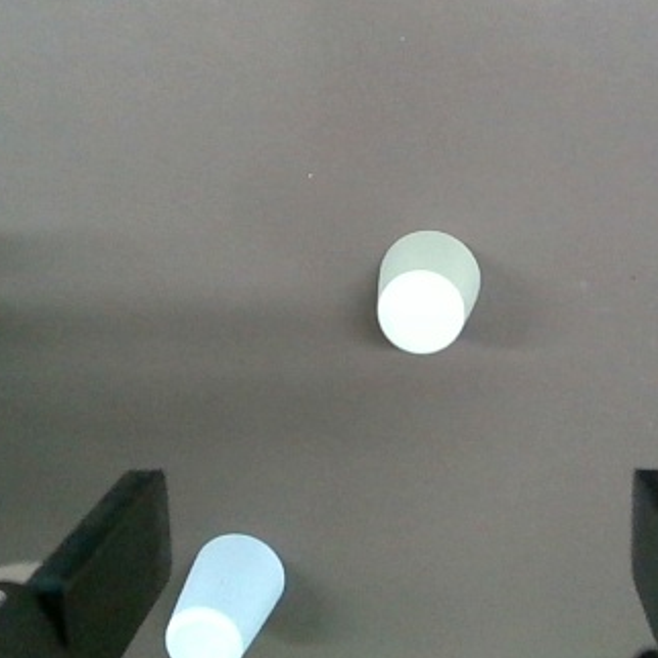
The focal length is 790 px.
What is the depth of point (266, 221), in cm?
59.3
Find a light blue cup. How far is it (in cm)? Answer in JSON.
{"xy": [221, 605], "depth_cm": 57.0}
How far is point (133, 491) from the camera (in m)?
0.138
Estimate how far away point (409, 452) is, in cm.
62.2
